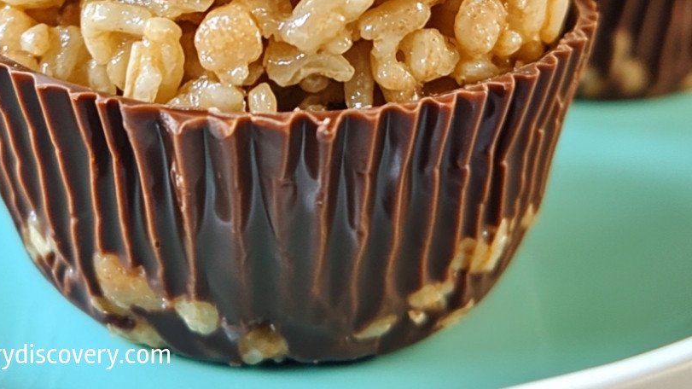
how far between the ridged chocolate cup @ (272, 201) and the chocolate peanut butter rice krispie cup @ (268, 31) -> around 0.017 m
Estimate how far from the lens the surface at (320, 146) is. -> around 0.166 m
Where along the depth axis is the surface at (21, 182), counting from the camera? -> around 0.186 m
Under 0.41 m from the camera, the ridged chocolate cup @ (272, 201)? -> yes
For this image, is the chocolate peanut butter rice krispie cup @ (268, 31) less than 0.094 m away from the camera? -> no
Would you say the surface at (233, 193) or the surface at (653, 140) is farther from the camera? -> the surface at (653, 140)
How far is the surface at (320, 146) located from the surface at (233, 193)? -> around 0.010 m
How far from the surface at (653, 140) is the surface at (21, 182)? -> around 0.086 m
